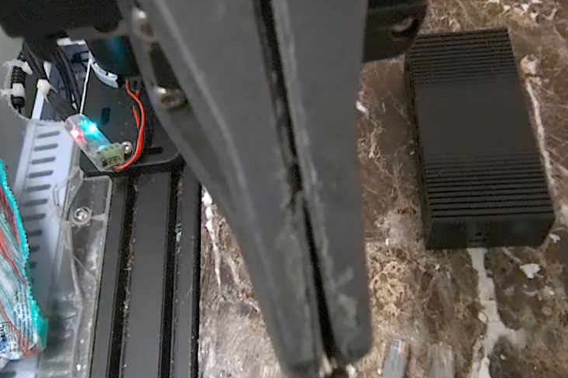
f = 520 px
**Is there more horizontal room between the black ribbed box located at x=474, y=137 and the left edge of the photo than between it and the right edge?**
yes

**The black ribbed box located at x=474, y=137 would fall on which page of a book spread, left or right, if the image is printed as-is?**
right

